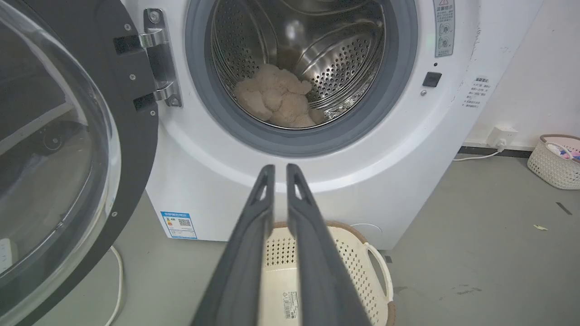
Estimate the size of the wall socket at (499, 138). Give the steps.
True size ≈ 10.7 cm
Edges: (494, 147), (508, 126)
Size in pixels = sqrt((508 - 494)^2 + (147 - 126)^2) = 25 px
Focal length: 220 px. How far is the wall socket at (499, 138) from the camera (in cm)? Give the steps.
Distance from the camera = focal length * true size / size in pixels = 220 * 10.7 / 25 = 94.2 cm
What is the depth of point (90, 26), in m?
0.22
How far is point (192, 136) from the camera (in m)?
0.41
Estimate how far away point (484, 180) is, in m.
0.89
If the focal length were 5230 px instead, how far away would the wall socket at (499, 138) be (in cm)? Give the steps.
Distance from the camera = focal length * true size / size in pixels = 5230 * 10.7 / 25 = 2238.4 cm
